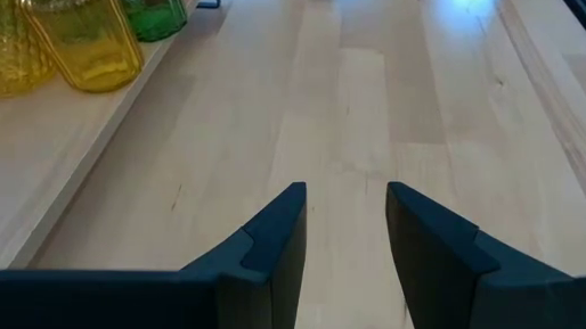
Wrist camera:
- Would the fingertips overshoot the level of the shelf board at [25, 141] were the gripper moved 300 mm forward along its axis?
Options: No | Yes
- Yes
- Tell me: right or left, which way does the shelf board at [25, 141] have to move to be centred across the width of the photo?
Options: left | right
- right
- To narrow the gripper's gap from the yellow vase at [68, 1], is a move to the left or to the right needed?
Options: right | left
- left
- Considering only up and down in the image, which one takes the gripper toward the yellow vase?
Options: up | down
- up
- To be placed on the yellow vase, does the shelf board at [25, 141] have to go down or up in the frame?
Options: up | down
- up
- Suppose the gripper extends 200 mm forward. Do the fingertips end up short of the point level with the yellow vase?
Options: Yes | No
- No
